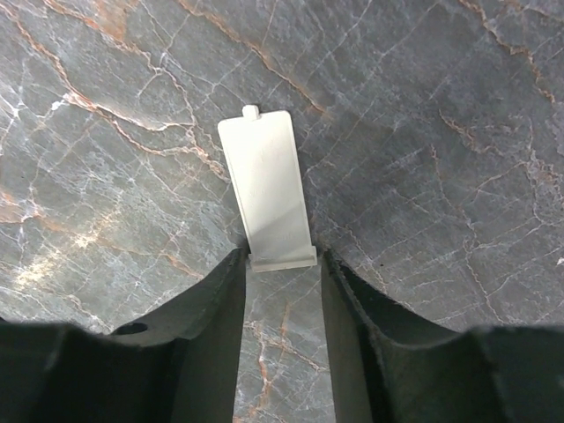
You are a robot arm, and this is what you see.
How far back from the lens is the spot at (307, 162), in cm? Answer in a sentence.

The spot at (307, 162) lies at roughly 13.0 centimetres from the camera.

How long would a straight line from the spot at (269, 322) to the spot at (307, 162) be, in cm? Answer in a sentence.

The actual distance between the spot at (269, 322) and the spot at (307, 162) is close to 8.1 centimetres.

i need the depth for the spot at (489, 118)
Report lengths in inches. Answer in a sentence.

The range from the camera to the spot at (489, 118) is 4.7 inches.

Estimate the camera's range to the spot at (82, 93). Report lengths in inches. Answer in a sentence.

The camera sees the spot at (82, 93) at a depth of 4.7 inches.

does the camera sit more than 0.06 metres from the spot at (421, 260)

yes

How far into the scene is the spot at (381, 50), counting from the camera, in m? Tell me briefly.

The spot at (381, 50) is at a depth of 0.111 metres.

